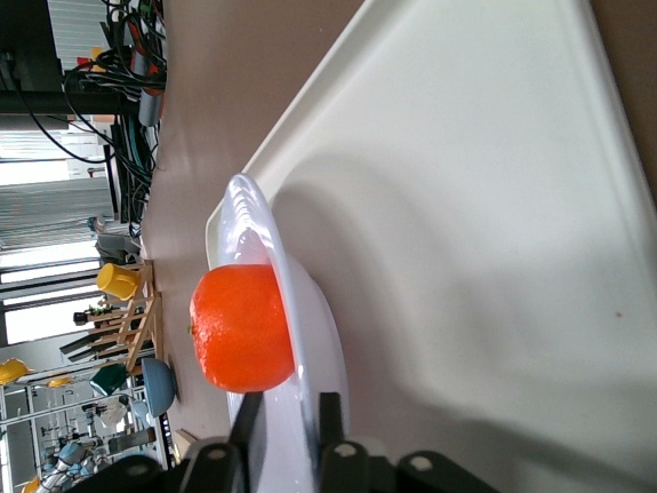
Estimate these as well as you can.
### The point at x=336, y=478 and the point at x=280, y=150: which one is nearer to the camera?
The point at x=336, y=478.

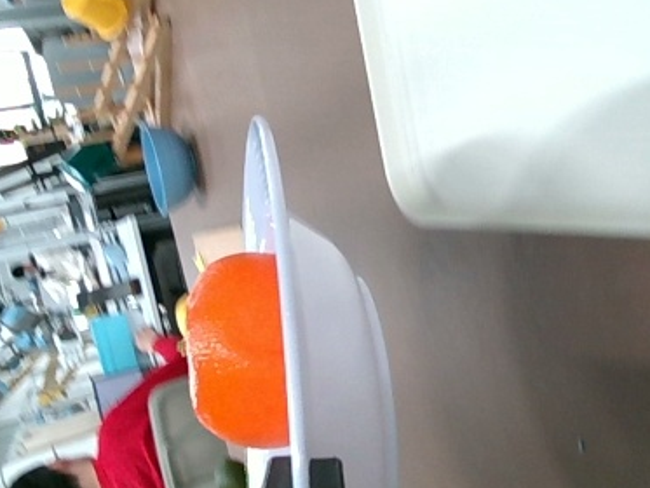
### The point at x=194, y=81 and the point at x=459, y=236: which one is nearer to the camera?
The point at x=459, y=236.

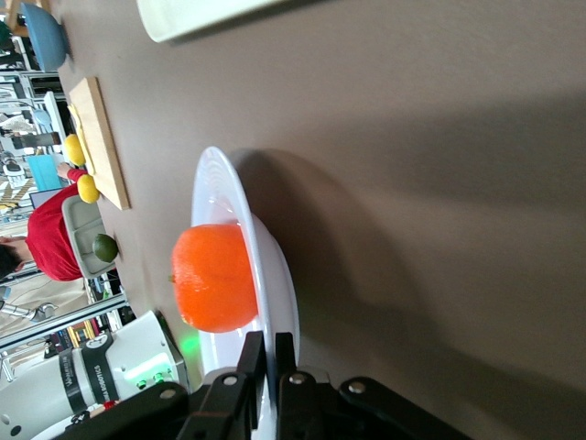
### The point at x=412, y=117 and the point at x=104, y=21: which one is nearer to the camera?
The point at x=412, y=117.

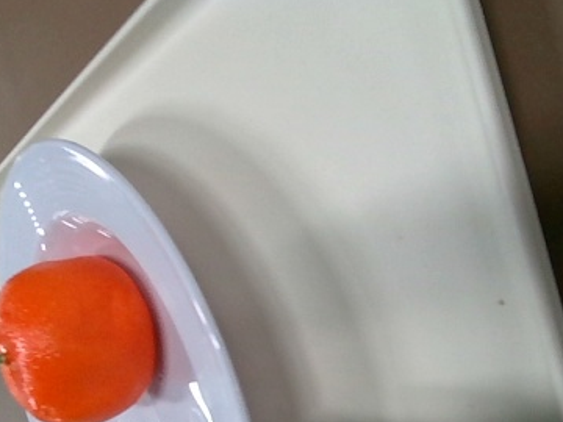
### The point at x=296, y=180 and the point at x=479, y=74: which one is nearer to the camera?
The point at x=479, y=74.

